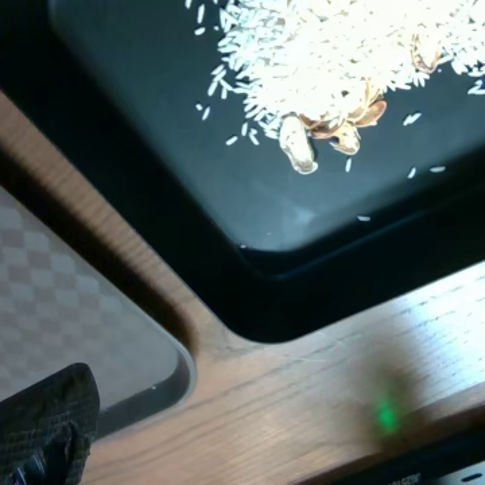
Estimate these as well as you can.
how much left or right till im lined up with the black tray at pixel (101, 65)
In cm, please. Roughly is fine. Left: 8cm
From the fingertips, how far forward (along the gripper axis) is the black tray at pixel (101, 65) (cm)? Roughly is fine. 12cm
